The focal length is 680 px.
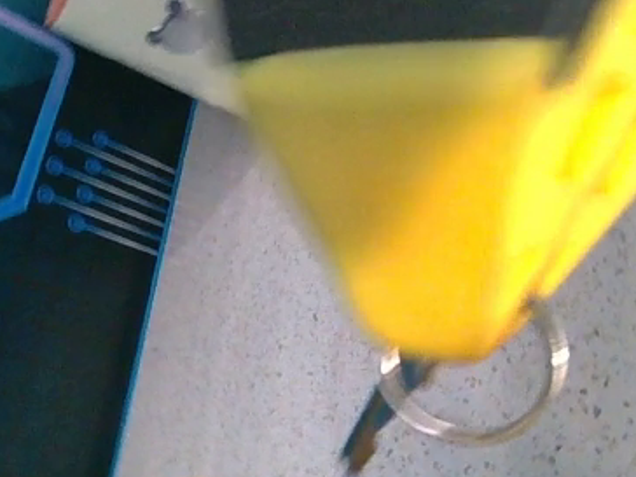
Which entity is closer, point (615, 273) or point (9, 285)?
point (615, 273)

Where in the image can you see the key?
(367, 428)

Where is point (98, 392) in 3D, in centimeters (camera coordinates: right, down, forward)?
(-22.3, 15.6, 67.2)

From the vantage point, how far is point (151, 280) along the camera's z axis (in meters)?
0.749

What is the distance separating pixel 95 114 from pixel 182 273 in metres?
0.250

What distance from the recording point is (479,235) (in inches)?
2.48

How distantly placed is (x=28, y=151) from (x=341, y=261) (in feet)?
2.342

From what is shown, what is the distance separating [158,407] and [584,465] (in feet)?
1.346

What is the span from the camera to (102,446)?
655 mm

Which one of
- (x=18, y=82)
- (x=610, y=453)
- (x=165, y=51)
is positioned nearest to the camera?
(x=610, y=453)

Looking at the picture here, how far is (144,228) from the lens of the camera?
76.6 centimetres

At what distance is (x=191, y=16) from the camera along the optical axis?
0.504m

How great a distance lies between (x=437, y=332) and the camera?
2.98 inches

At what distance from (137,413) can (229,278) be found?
0.168 meters

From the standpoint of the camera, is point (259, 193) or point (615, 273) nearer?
point (615, 273)

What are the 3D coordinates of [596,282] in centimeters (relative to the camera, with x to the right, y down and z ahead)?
(11.4, 1.8, 28.6)

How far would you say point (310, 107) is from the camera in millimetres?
65

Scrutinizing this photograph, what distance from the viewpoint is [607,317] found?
0.275 metres
